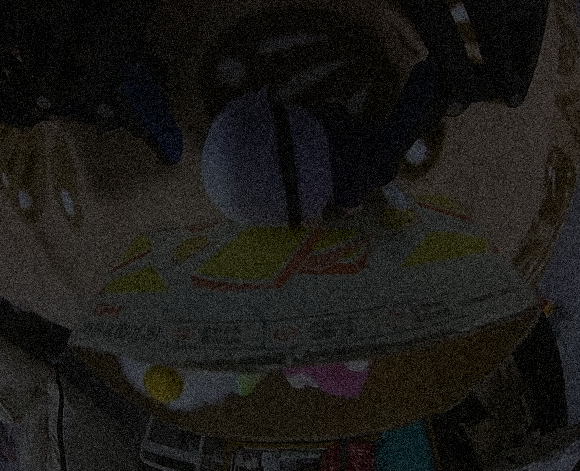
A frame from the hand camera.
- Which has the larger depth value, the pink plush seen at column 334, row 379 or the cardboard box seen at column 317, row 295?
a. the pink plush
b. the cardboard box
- a.
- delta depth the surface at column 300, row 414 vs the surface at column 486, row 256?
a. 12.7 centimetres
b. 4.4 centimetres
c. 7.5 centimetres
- c.
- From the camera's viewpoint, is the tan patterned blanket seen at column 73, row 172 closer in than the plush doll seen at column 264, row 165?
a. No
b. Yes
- a.
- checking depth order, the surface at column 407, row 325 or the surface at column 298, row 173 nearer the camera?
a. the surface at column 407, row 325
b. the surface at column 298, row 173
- a.
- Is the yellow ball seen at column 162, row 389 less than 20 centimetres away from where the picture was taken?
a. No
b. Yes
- b.
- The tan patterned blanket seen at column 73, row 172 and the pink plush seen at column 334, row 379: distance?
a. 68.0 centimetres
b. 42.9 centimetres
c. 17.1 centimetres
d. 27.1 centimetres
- d.
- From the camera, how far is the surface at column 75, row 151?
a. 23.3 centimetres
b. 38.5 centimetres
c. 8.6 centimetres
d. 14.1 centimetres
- d.
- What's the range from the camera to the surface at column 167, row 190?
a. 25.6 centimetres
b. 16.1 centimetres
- b.
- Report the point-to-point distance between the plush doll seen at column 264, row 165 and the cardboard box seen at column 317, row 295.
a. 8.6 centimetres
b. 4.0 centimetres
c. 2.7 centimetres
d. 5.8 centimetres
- d.
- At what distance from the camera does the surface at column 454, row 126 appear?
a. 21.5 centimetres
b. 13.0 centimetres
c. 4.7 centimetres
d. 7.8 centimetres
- b.
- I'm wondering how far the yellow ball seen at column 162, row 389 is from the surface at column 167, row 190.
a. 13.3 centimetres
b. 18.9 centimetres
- a.
